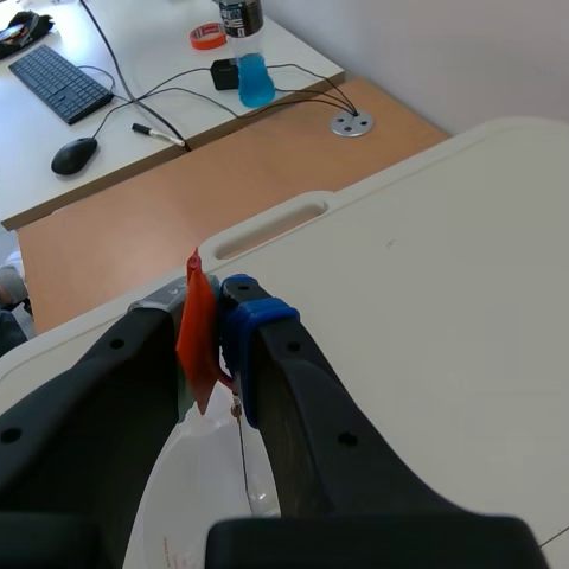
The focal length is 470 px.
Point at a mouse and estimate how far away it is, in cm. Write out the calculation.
Position in the image: (71, 159)
Edge pixels: (57, 173), (92, 137)
Span in pixels = √((92 - 57)² + (173 - 137)²) = 50 px
Actual span ≈ 9.6 cm
Distance = focal length · actual span / span in pixels = 470 · 9.6 / 50 = 90.2 cm
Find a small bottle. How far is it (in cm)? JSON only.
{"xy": [235, 20], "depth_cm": 74.4}
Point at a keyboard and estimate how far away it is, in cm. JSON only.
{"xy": [74, 95], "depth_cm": 98.9}
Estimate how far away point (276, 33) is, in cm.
101.8
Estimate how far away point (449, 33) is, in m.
0.639
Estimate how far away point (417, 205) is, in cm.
37.1
